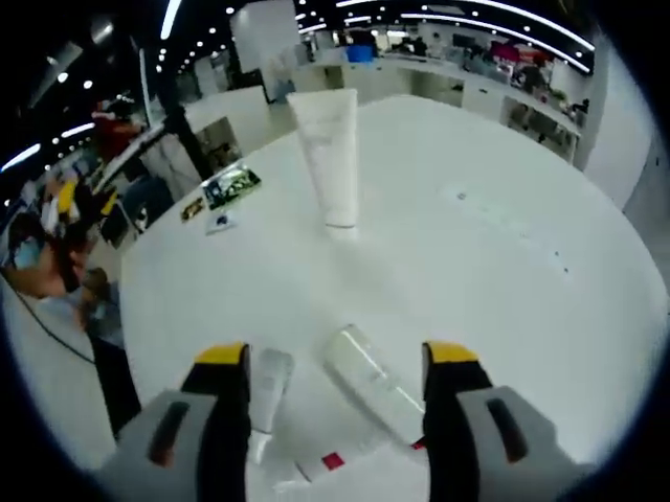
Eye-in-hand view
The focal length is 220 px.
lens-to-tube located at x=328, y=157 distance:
19 centimetres.
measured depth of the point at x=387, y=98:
70 centimetres.
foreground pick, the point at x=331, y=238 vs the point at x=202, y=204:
The point at x=331, y=238.
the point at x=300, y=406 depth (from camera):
17 centimetres.
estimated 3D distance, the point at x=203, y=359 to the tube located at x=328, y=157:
18 centimetres.
